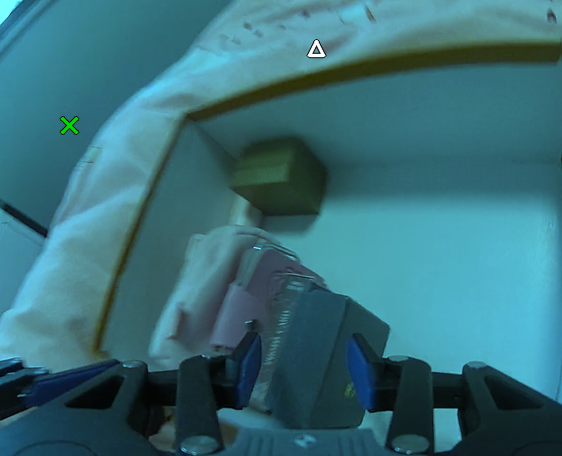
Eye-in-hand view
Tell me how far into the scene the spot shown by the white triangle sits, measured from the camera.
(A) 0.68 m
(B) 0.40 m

B

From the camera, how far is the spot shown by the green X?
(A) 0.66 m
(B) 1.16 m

B

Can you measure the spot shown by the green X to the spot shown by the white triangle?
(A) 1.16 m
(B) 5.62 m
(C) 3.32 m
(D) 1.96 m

A

